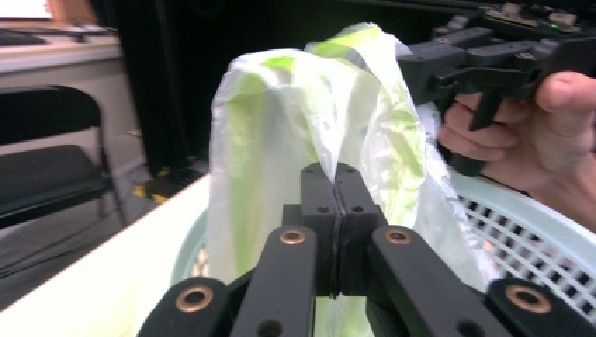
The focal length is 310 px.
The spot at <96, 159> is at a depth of 48.1 in.
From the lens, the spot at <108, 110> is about 63.7 in away.
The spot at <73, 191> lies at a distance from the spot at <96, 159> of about 9.9 in.
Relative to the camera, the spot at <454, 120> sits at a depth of 8.6 in.
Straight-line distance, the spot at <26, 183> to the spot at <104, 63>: 30.9 in.
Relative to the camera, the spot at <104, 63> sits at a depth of 59.9 in.
